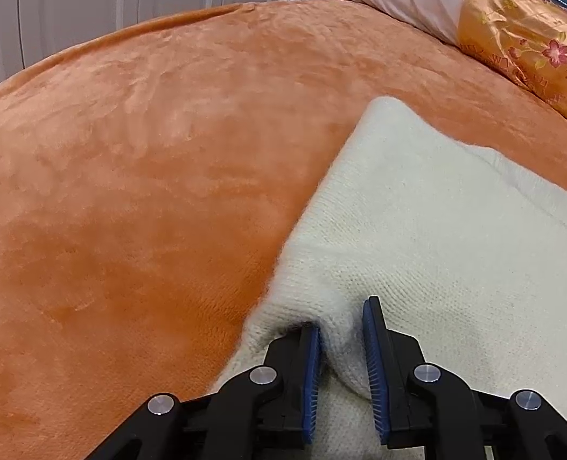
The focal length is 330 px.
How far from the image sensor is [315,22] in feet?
1.394

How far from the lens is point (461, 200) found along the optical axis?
0.157 meters

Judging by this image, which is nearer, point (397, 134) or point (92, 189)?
point (92, 189)

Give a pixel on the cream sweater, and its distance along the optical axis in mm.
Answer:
[473,245], 140 mm

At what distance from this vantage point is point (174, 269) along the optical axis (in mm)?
123

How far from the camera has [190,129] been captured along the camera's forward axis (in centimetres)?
18.4

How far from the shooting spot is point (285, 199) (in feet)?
0.519

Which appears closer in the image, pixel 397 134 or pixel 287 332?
pixel 287 332

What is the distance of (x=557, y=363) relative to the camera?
0.106 m

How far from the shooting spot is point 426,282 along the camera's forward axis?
12.4cm

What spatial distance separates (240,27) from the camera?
0.338 meters

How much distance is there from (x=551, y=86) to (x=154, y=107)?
716 mm

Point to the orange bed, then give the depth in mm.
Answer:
(96,191), 141 mm

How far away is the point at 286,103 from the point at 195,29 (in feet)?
0.621

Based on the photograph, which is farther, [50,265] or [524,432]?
[50,265]

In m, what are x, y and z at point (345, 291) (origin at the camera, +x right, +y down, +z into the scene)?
(0.021, 0.022, 0.114)

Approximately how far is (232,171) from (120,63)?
0.172 m

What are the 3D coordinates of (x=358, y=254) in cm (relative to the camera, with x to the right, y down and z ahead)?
(2.9, 0.9, 12.7)

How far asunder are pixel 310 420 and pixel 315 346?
28 mm
